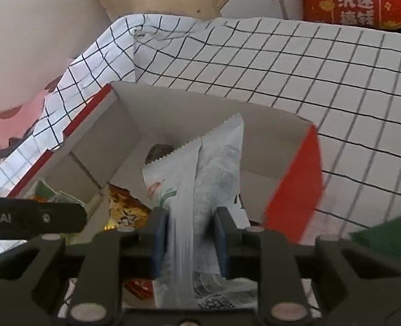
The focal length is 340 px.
1. Determine the additional camera distance of point (x=329, y=88) over the white snack bag at pixel (x=197, y=185). [inches] Reply in plain English.
My estimate is 11.6 in.
2. From where the camera stands, is point (x=127, y=12) or point (x=196, y=205) closer? Reply in plain English.
Point (x=196, y=205), I think.
3. I'm trying to tell which is farther from the camera, point (x=379, y=61) or point (x=336, y=251). Reply in plain English.
Point (x=379, y=61) is deeper.
4. Let me know the depth of point (x=321, y=20). [inches] Reply in plain English.
Maybe 37.0 in.
5. Say the depth of point (x=361, y=173). [inches] Reply in plain English.
Point (x=361, y=173) sits about 13.5 in away.
6. Work out how far point (x=127, y=12) is from point (x=361, y=173). [inches] Reply in plain English.
Roughly 25.9 in.
